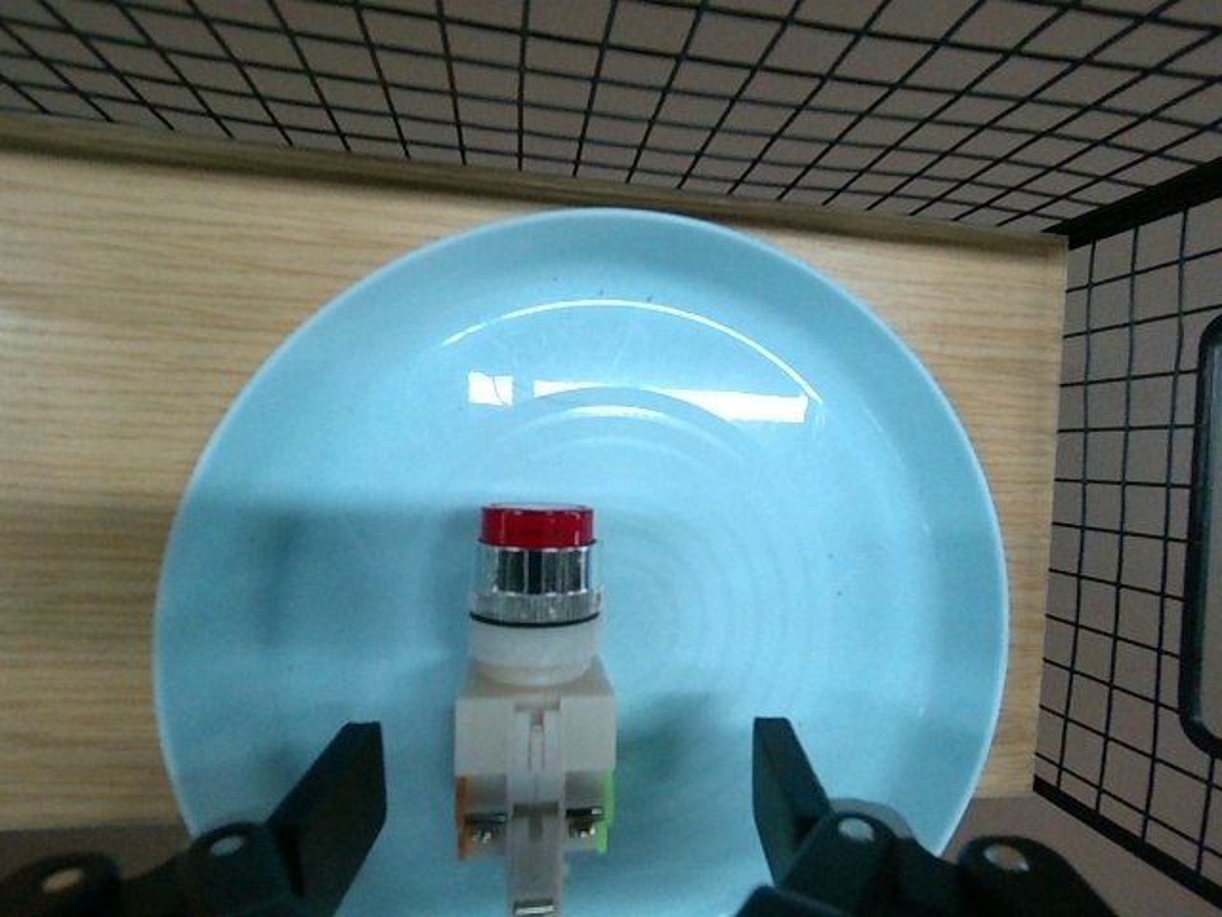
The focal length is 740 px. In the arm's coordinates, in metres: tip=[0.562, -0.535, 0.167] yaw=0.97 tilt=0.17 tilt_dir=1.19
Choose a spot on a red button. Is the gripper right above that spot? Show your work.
Red button: at (537, 669)
Where the gripper would land: (570, 746)
Gap right in the picture ≈ -0.007 m
Gap up in the picture ≈ 0.023 m
Picture right, in the arm's axes = (cos(yaw), sin(yaw)) = (cos(0.97), sin(0.97)) = (0.565, 0.825)
Picture up, in the arm's axes = (-sin(yaw), cos(yaw)) = (-0.825, 0.565)
Move = gap right * picture right + gap up * picture up = -0.007 * (0.565, 0.825) + 0.023 * (-0.825, 0.565) = (-0.023, 0.007) m
New position = tip + move = (0.562, -0.535) + (-0.023, 0.007) = (0.539, -0.528) m
Distance to move = sqrt((-0.023)^2 + 0.007^2) = 0.024 m
Lined up (within 0.02 m)? 0.024 >= 0.02, so no
